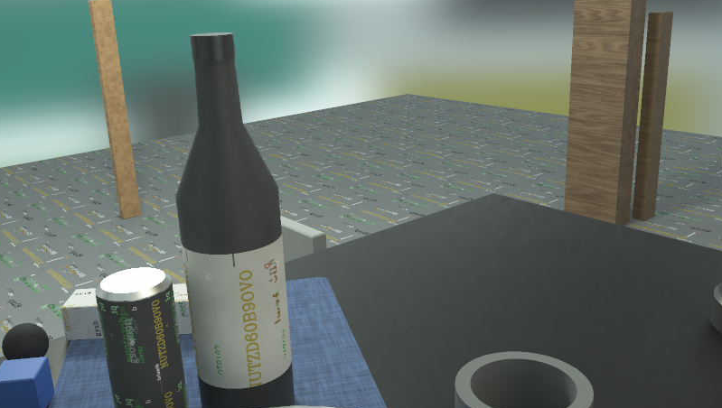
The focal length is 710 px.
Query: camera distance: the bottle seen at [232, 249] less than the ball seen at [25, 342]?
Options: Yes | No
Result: Yes
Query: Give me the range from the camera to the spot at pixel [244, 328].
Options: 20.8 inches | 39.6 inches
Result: 20.8 inches
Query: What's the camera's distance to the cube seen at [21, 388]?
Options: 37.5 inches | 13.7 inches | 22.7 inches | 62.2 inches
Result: 22.7 inches
